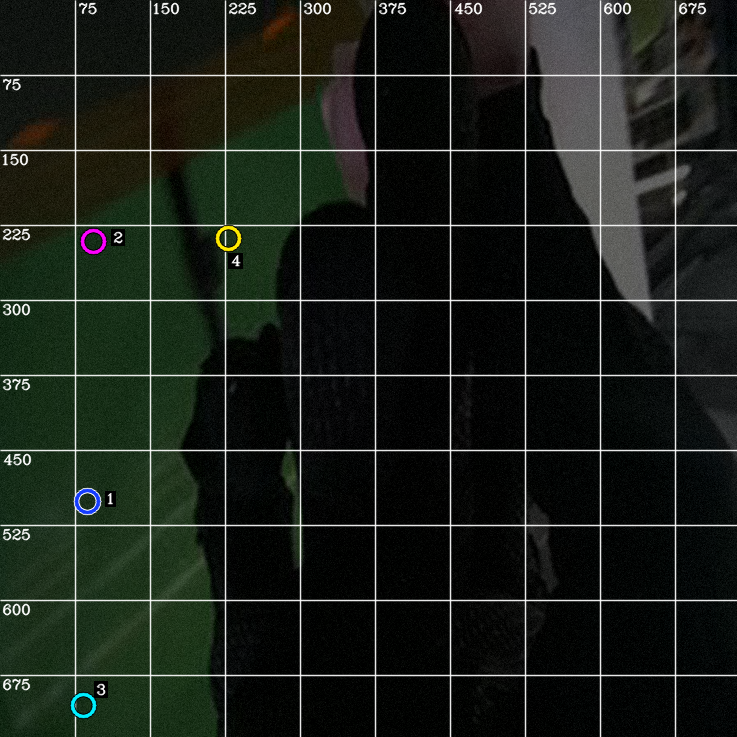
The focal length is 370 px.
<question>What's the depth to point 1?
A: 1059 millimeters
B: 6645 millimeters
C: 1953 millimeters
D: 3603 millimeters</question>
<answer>A</answer>
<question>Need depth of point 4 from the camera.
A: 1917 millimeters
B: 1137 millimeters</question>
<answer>B</answer>
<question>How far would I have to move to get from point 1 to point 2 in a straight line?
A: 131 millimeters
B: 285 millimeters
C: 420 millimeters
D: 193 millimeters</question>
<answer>C</answer>
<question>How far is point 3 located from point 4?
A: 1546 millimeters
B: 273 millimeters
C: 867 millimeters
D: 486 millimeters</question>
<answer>C</answer>
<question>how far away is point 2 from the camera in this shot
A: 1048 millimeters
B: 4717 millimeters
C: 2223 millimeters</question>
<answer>A</answer>
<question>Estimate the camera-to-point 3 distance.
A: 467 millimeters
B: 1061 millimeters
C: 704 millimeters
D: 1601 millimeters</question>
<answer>B</answer>
